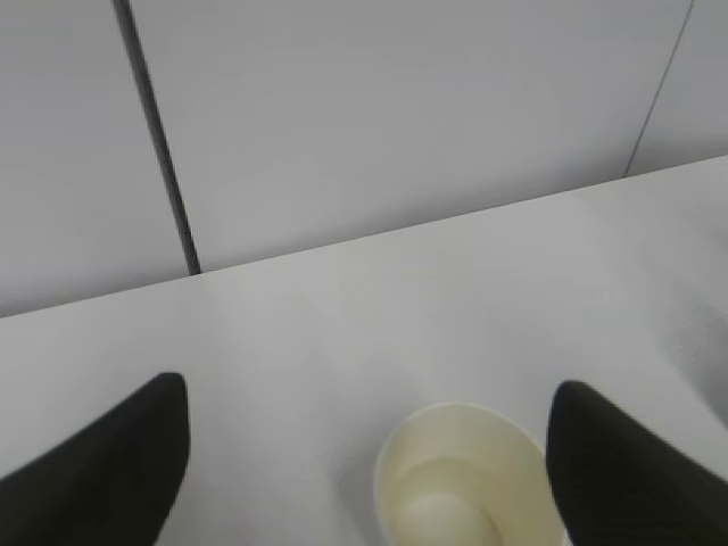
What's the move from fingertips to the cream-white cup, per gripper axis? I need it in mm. right 44 mm; down 125 mm; forward 112 mm
